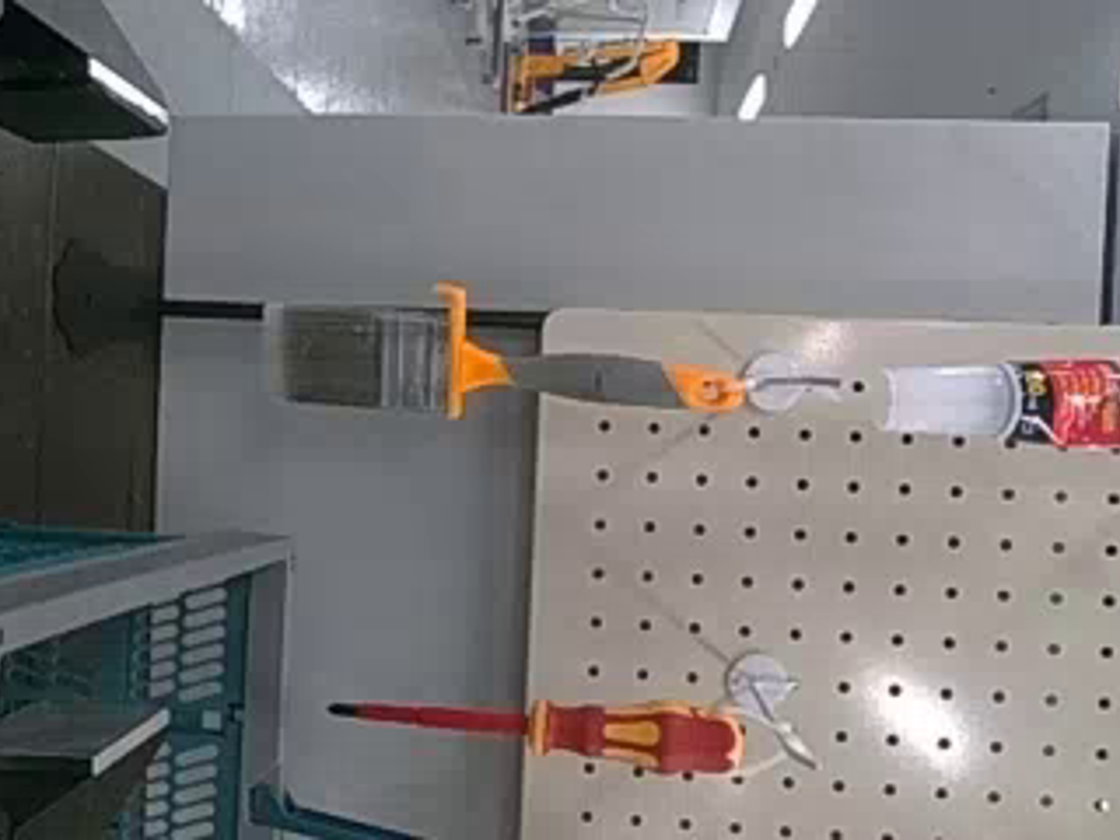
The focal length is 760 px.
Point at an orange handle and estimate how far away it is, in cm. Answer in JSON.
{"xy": [666, 740], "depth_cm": 34.8}
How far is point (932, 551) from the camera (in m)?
0.432
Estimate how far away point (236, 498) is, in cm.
50.1
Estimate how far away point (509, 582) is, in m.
0.485
